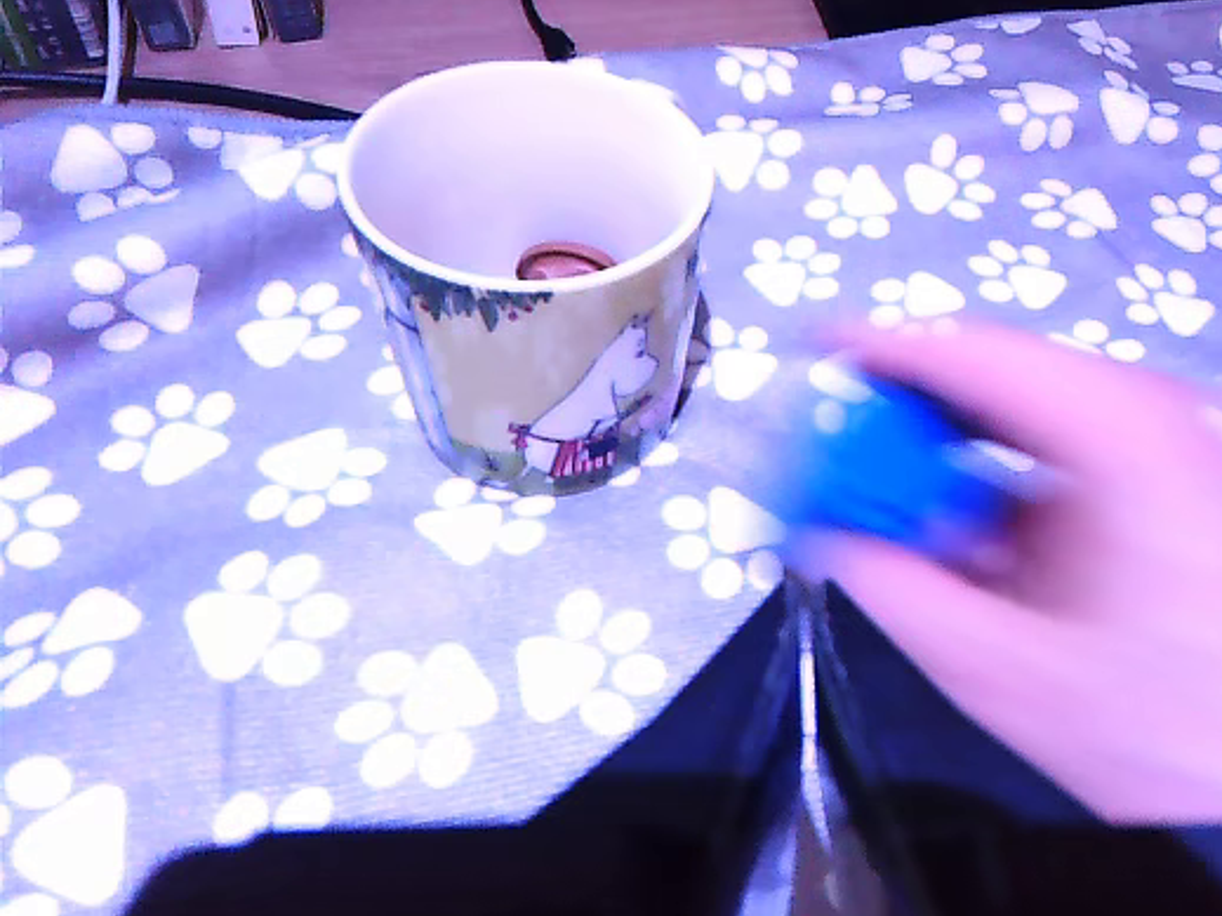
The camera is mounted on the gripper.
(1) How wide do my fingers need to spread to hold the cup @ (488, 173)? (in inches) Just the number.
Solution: 2.9
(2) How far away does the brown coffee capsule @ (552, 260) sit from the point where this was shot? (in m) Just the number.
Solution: 0.295
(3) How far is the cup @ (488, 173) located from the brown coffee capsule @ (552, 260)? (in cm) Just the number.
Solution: 3.0
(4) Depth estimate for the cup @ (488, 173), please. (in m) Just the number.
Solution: 0.278
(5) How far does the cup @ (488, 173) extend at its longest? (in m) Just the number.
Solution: 0.106
